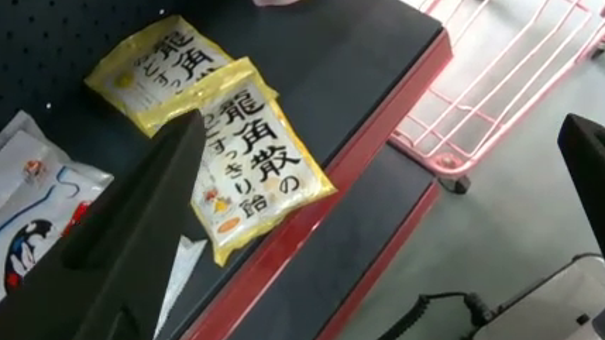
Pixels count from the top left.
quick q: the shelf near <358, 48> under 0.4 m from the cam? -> No.
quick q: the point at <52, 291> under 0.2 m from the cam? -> Yes.
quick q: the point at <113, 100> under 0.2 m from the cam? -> No.
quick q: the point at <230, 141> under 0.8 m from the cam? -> Yes.
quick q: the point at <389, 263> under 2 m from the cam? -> Yes.
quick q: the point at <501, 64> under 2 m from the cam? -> Yes.
